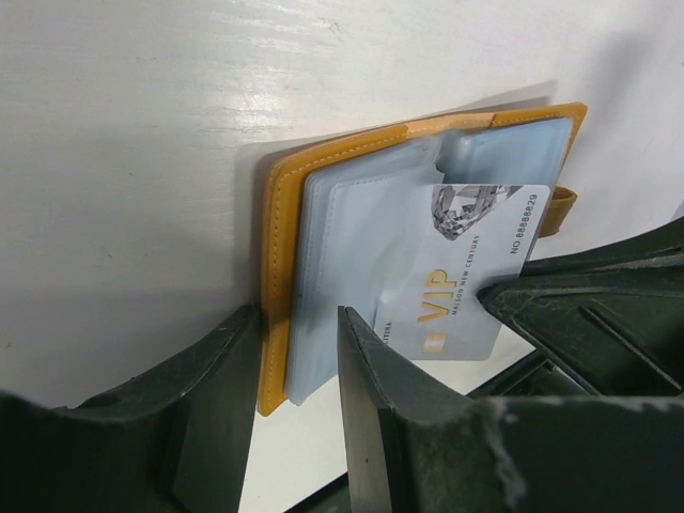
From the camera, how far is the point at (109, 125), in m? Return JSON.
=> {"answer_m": 0.090}
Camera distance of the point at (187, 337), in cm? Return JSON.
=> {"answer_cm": 13.5}
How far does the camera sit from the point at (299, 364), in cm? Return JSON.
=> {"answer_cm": 16.2}
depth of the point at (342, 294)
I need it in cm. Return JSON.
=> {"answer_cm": 15.7}
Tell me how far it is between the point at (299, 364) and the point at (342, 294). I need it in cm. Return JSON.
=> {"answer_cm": 3.0}
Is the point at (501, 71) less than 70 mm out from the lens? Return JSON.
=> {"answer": false}
